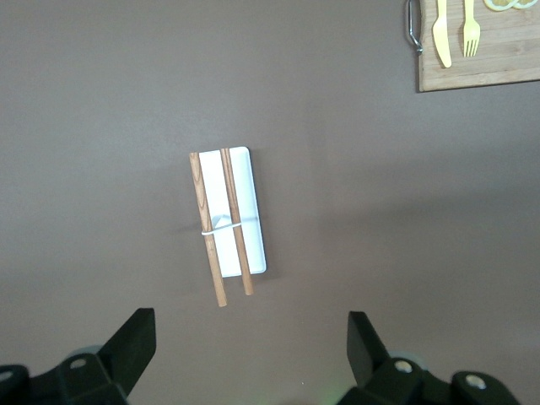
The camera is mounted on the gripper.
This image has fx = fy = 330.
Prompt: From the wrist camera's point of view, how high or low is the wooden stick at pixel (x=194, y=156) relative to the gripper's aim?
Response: 106 mm up

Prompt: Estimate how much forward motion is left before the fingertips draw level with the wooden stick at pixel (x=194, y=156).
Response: around 320 mm

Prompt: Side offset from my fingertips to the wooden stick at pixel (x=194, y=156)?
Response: 103 mm left

